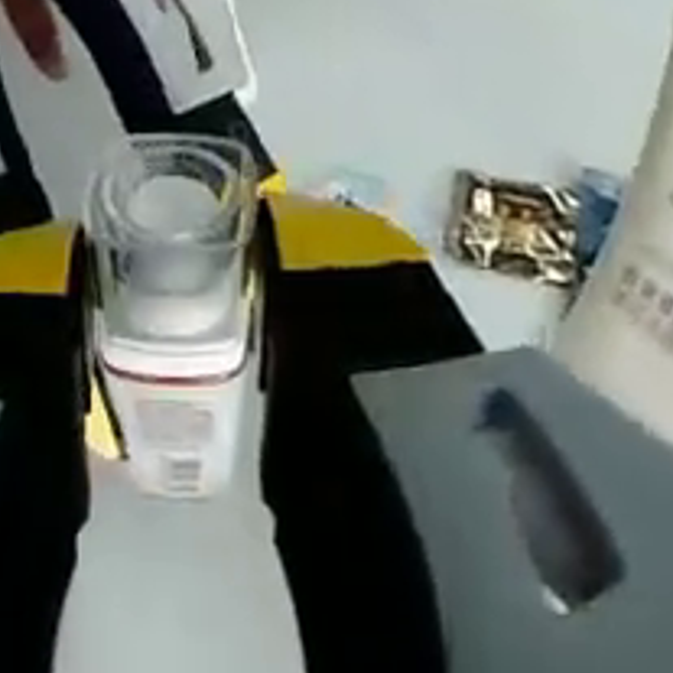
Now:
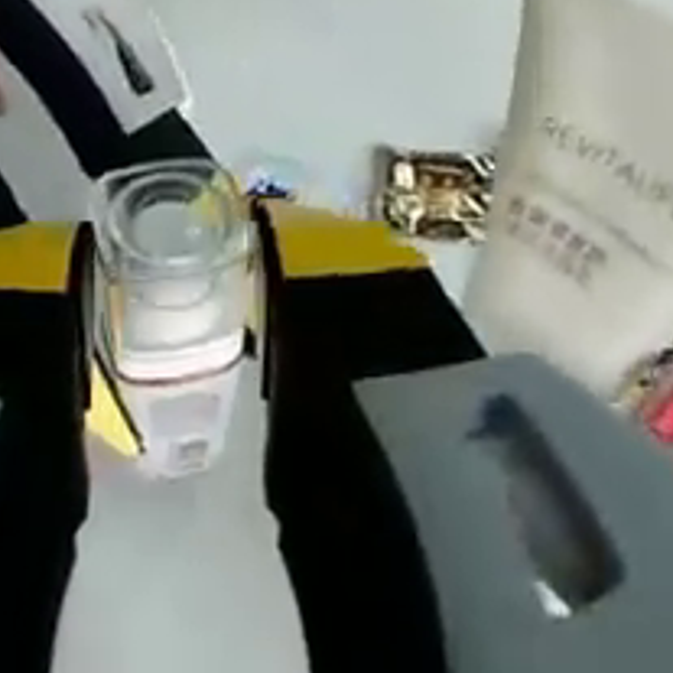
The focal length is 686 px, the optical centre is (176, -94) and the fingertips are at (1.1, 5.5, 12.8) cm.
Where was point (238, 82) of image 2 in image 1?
[324, 88]
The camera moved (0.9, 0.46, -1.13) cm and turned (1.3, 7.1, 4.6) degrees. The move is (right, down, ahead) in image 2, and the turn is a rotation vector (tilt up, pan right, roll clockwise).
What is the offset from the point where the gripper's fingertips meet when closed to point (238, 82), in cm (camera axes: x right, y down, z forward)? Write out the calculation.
Same point in image 1: (324, 88)
Lens distortion: too large to triangulate
Depth ≈ 38.6 cm
Right of the camera ≈ 3.6 cm
Down from the camera ≈ 10.2 cm
Offset = (right, down, depth) - fingertips = (3.6, 10.2, 38.6) - (1.1, 5.5, 12.8) = (2.5, 4.7, 25.8) cm
Would the fingertips close on that exact spot? no
